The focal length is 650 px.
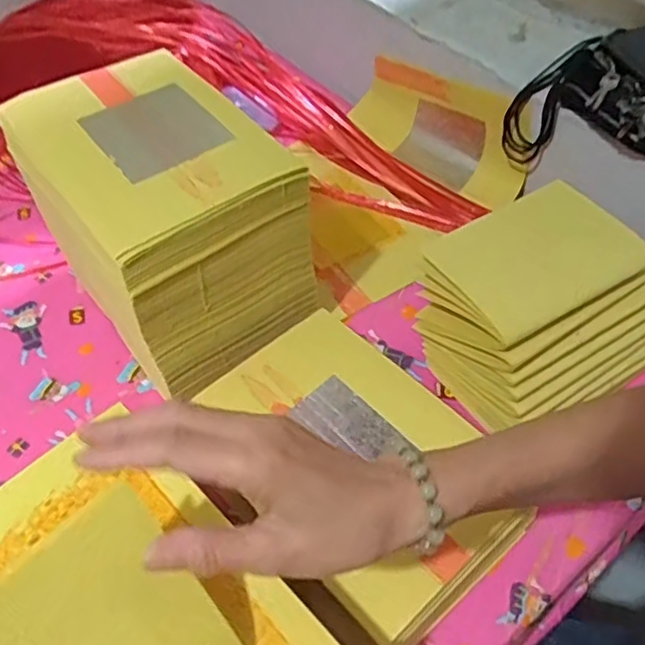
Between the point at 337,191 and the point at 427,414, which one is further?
the point at 337,191

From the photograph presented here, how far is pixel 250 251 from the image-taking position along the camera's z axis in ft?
1.656

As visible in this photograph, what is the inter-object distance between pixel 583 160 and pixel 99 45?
0.523 meters

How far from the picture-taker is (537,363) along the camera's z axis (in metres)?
0.490

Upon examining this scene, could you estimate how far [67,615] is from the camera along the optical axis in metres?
0.283

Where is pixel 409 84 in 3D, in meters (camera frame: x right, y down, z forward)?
(0.102, -0.279, 0.759)

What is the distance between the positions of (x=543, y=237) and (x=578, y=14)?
0.977 feet

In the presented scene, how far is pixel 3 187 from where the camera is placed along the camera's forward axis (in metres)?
0.772

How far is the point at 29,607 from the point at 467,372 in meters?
0.367

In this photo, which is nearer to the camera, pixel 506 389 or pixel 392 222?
pixel 506 389

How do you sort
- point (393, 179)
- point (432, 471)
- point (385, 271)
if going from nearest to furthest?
point (432, 471)
point (385, 271)
point (393, 179)

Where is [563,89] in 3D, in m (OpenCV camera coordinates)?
(0.220, -0.212, 0.588)

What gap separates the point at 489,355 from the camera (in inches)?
19.54

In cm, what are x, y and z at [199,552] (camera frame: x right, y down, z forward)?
(-5.4, 10.2, 28.5)

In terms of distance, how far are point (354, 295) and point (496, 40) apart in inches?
12.69

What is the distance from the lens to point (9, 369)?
2.032ft

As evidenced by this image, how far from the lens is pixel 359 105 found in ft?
2.712

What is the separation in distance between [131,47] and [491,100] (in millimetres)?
392

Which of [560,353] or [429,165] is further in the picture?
[429,165]

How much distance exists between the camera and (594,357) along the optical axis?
1.685 ft

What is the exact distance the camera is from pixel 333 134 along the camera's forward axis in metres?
0.755

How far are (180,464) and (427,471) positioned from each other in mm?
119

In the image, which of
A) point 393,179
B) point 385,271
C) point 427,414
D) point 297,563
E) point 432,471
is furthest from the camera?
point 393,179
